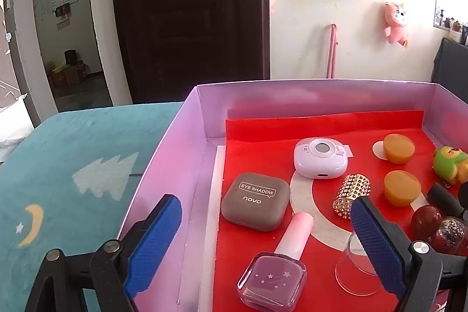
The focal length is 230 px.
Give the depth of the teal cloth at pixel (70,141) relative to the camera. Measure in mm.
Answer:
roughly 274 mm
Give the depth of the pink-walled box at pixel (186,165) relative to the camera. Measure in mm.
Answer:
roughly 192 mm
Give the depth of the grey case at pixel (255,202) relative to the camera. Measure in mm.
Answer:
roughly 169 mm
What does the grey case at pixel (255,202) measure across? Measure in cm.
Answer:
roughly 5 cm
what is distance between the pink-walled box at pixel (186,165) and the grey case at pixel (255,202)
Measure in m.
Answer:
roughly 0.07 m
